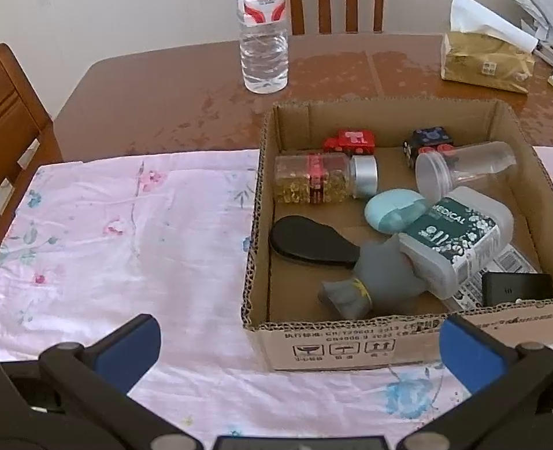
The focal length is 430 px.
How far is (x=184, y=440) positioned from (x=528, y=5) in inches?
54.79

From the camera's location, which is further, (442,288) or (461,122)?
(461,122)

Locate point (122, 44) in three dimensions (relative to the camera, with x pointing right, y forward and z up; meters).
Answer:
(-0.533, 1.317, 0.610)

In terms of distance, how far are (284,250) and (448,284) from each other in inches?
5.27

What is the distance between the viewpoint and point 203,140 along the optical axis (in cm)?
50.5

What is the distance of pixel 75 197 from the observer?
0.454 metres

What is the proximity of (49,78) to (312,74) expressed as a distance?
127.7cm

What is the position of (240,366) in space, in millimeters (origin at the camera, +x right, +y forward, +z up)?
(-28, 318, -109)

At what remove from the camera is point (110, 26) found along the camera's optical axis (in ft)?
4.141

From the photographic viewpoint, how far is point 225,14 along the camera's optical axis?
124.6 centimetres

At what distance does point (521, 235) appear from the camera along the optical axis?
0.350m

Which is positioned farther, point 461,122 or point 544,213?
point 461,122

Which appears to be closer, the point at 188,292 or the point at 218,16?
the point at 188,292

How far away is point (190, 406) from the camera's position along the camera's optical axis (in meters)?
0.300

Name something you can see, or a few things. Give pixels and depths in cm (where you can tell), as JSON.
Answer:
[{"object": "capsule bottle", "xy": [322, 179], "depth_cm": 36.8}, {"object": "red toy", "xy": [349, 141], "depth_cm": 41.4}, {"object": "dark cube", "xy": [427, 139], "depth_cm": 40.7}, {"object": "water bottle", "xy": [263, 14]}, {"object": "shallow cardboard box", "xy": [420, 338], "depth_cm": 26.5}, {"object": "pink floral cloth", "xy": [119, 233], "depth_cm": 41.5}]

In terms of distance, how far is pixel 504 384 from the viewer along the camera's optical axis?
2.90 inches

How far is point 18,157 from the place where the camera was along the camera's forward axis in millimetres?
553

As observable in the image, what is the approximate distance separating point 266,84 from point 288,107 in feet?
0.497
